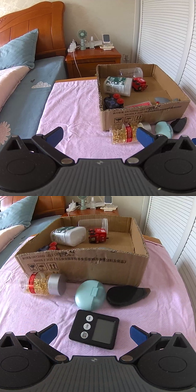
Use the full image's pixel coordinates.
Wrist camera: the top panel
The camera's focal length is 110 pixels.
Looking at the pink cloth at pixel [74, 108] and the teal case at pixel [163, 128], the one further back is the pink cloth.
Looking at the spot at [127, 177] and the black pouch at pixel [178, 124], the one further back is the black pouch at pixel [178, 124].
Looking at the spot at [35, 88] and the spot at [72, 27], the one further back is the spot at [72, 27].
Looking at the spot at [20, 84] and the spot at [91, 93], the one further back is the spot at [20, 84].
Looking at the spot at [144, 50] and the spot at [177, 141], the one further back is the spot at [144, 50].
